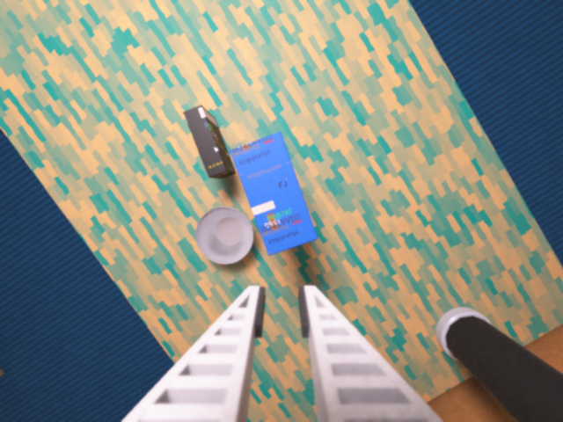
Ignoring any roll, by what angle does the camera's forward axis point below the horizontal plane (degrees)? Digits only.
84
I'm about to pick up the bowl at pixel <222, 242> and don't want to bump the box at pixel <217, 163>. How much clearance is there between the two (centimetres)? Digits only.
4.4
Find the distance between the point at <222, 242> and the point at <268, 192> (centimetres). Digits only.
23.4
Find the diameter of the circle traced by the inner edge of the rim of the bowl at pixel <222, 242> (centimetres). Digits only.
8.8
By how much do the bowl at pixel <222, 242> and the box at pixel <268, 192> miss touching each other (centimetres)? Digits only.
3.2
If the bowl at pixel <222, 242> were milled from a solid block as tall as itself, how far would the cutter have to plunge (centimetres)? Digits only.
3.8
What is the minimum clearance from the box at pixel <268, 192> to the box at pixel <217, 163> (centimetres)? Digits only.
3.2
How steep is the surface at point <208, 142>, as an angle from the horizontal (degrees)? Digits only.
0
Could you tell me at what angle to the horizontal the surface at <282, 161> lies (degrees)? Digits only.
0
